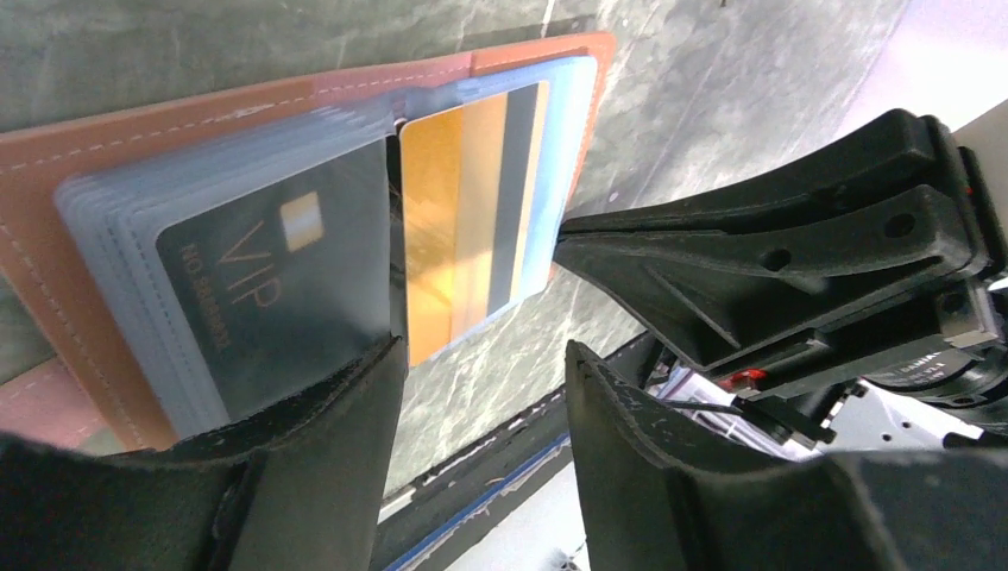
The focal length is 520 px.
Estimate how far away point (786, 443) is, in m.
0.452
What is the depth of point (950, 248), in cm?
13.2
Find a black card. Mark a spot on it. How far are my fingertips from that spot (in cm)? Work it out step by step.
Where the fingertips would meet: at (481, 349), depth ≈ 14.9 cm
Black card: at (275, 261), depth ≈ 9.9 cm
Forward = object depth − fingertip depth = 9.9 − 14.9 = -5.0 cm
Right of the fingertips ≈ -3.8 cm
Down from the fingertips ≈ -2.3 cm
Distance = √(forward² + right² + down²) = √((-5.0)² + (-3.8)² + (-2.3)²) = 6.7 cm
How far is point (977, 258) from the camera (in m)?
0.134
